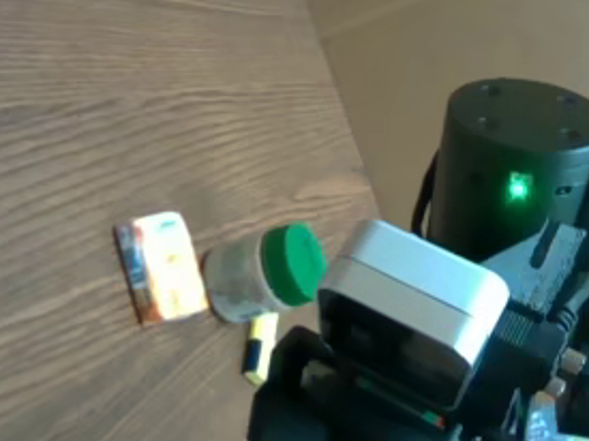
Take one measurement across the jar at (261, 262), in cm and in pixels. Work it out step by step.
True size: about 6.4 cm
Edges: (253, 233), (276, 311)
Apparent size = sqrt((276 - 253)^2 + (311 - 233)^2) = 81 px
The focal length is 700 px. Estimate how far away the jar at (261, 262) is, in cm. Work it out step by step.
Depth = focal length * true size / apparent size = 700 * 6.4 / 81 = 55.3 cm
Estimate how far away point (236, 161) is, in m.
0.67
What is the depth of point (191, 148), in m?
0.60
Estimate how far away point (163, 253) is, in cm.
49.1
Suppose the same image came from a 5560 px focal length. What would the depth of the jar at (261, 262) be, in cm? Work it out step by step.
Depth = focal length * true size / apparent size = 5560 * 6.4 / 81 = 439.3 cm
